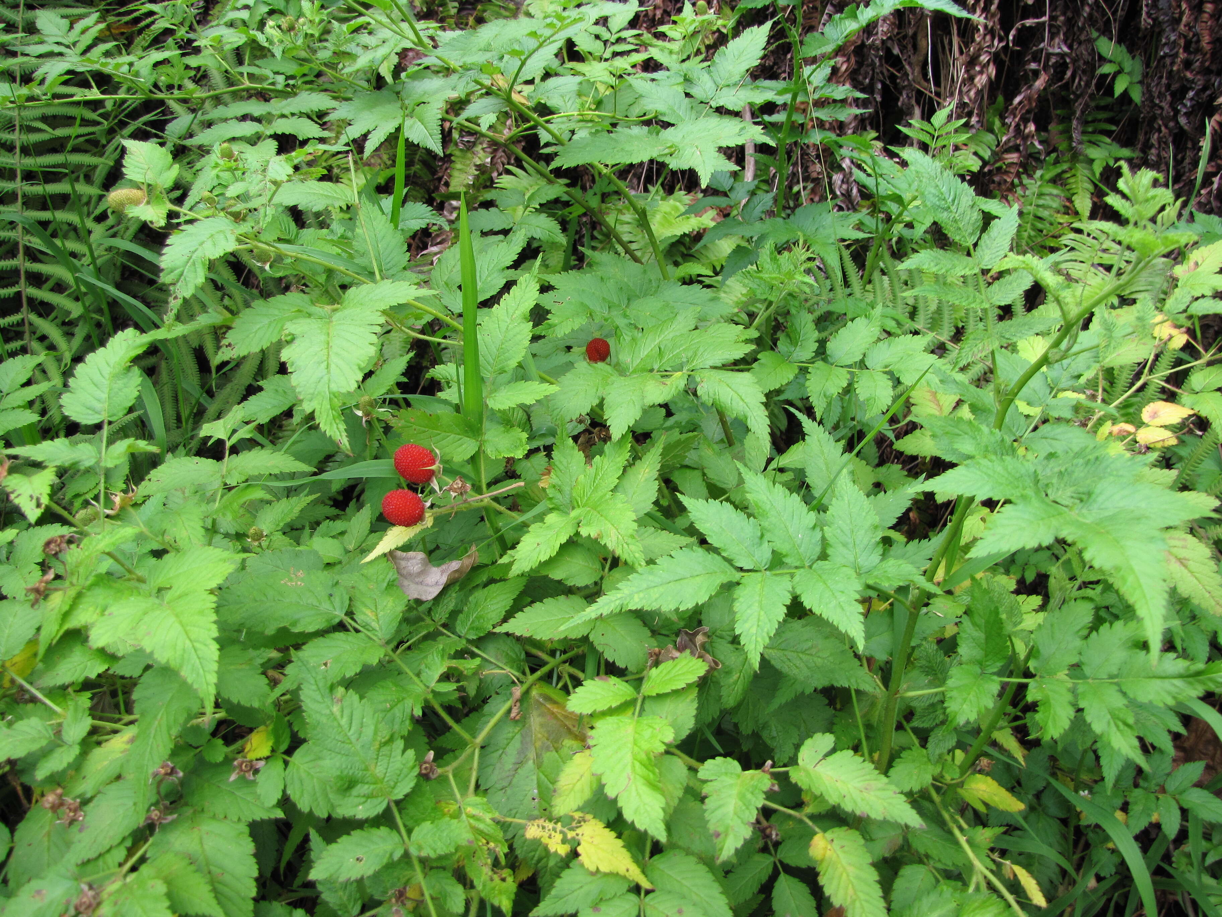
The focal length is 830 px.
### Edge to edge, how wide is the yellowing leaf near (588, 845), in mm?
18mm

### Planning a pinch grasp on the green leaflet near (330, 358): how wide is it, in mm?
34mm

### Find the true width of the leaf with serrated edge near (633, 767). [mm]
33mm

### From the image, estimate how long the yellowing leaf near (588, 845) really is. [mm]
56mm

### The serrated green leaf near (666, 585) length, in mm?
65mm

### I'd like the distance from the camera to the leaf with serrated edge near (633, 767). [mm]
319mm

